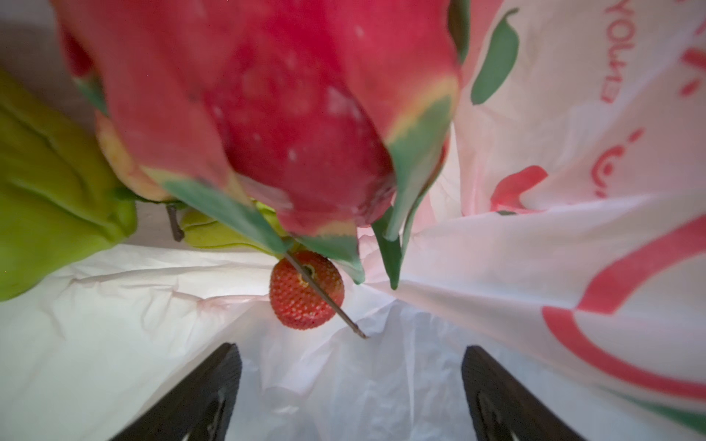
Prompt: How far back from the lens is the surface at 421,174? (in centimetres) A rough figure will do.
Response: 7 cm

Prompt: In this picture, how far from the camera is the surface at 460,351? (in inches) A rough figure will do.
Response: 8 in

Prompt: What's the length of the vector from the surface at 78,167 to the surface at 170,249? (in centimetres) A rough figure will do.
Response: 6 cm

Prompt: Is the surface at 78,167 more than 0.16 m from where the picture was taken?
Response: no

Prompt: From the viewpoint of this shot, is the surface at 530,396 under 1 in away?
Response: no

